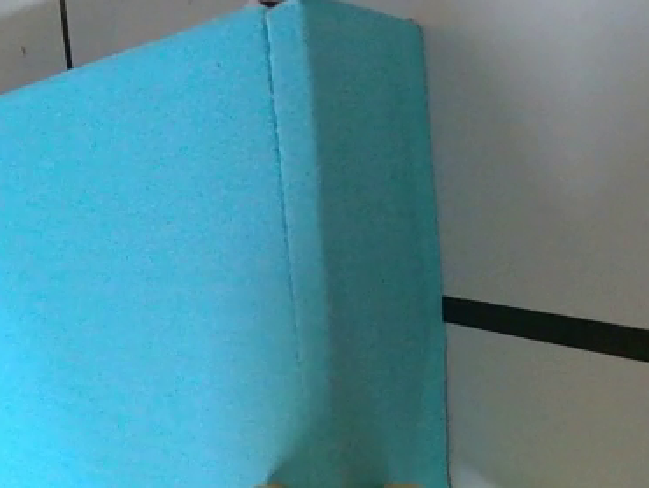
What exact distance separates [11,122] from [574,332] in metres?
0.099

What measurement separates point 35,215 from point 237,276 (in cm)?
5.2

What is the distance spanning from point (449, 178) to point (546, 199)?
0.015 m

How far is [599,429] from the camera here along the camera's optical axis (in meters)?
0.085

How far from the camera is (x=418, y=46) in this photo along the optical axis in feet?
0.319

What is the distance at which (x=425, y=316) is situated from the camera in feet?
0.324

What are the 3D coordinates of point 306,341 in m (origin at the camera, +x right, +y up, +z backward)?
(-0.002, -0.012, -0.084)

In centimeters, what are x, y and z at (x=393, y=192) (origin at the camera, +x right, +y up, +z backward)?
(0.9, 0.7, -9.2)

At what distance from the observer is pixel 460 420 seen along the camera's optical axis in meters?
0.102

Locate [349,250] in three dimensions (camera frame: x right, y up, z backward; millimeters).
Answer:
(3, -1, -85)

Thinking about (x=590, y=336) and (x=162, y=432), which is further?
(x=162, y=432)

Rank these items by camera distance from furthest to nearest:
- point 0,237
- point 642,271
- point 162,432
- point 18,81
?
point 18,81, point 0,237, point 162,432, point 642,271

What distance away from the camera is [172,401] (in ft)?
0.341

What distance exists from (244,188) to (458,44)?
0.035 metres

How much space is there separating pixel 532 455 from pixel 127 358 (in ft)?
0.207

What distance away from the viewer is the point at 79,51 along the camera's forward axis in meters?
0.182

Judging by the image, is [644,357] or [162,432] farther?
[162,432]

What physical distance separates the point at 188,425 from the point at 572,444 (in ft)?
0.177

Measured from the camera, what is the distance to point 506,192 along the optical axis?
0.091 m

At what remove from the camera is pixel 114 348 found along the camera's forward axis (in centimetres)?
11.3

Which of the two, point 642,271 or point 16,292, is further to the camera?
point 16,292

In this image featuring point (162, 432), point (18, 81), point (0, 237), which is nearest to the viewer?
point (162, 432)

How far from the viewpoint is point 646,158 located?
77 mm
